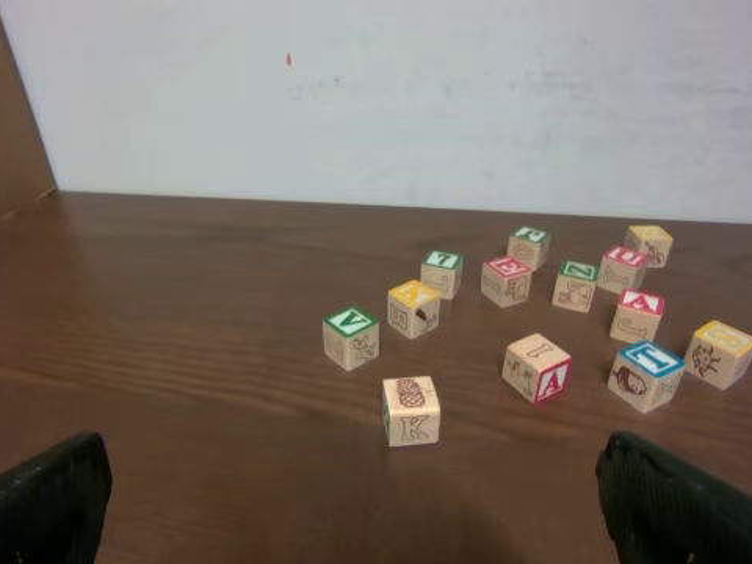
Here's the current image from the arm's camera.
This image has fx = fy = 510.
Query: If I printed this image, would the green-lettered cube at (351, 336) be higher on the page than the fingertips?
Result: Yes.
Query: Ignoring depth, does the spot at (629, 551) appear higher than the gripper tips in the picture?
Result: No.
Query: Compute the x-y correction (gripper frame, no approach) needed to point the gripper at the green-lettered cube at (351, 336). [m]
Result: It's 0.002 m right and 0.118 m down in the gripper's frame.
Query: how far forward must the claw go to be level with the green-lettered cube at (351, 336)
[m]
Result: 0.233 m along the approach axis.
